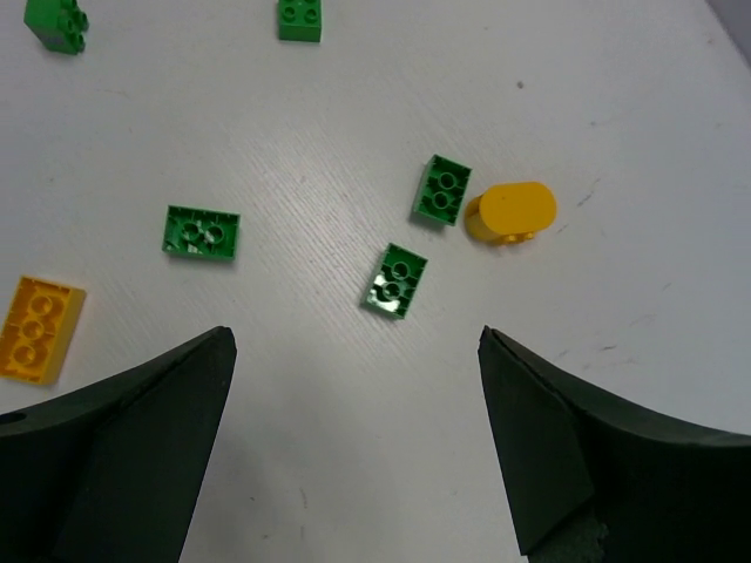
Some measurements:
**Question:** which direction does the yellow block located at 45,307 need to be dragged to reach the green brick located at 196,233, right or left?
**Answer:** Right

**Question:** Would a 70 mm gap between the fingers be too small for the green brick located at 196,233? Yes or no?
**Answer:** No

